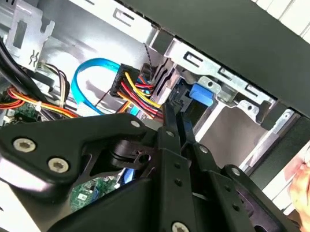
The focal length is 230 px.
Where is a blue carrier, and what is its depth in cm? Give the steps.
Pixel: (200, 94)
Opposite edges: (191, 89), (212, 100)
Apparent size = √((212 - 191)² + (100 - 89)²) = 24 px
Physical size ≈ 1.7 cm
Depth = focal length × physical size / apparent size = 230 × 1.7 / 24 = 16.3 cm
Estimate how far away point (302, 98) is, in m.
0.148
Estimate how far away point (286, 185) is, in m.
0.411
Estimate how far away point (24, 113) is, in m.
0.309
